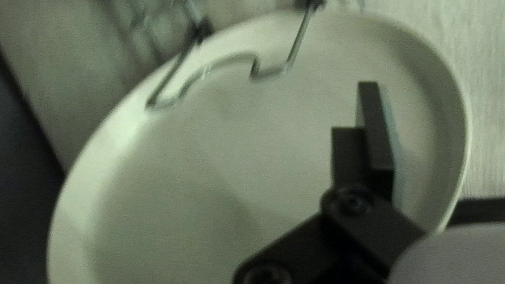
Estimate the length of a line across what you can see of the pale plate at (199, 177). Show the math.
True size ≈ 24.7 cm
Edges: (48, 270), (452, 74)
Size in the image = √((452 − 48)² + (270 − 74)²) = 449 px
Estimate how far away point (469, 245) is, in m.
0.08
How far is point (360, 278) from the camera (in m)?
0.10
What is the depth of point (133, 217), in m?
0.33
